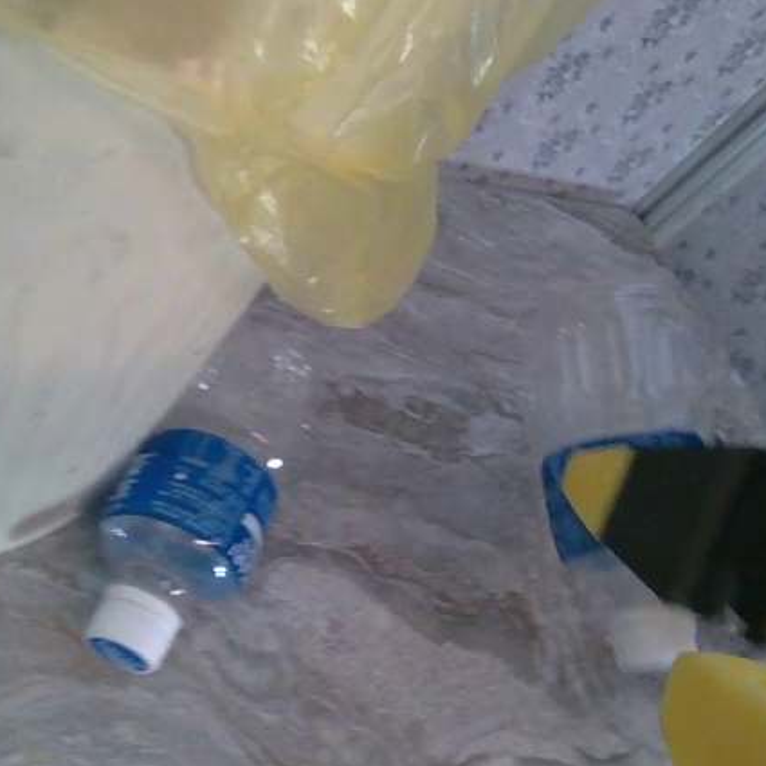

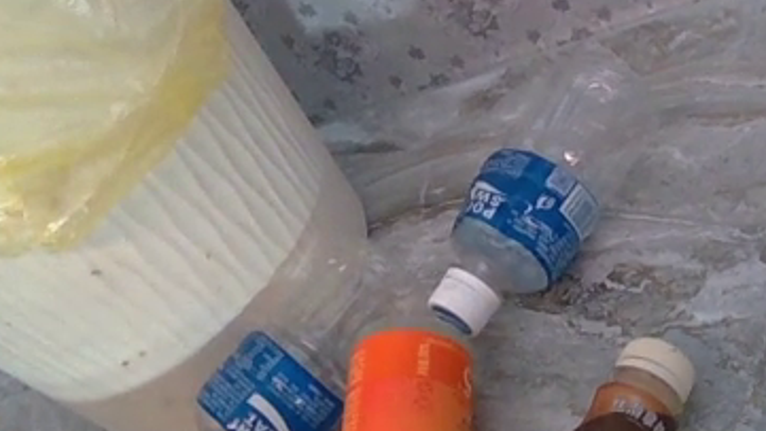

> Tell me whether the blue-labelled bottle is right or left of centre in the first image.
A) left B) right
A
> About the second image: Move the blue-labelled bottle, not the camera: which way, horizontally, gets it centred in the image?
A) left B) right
A
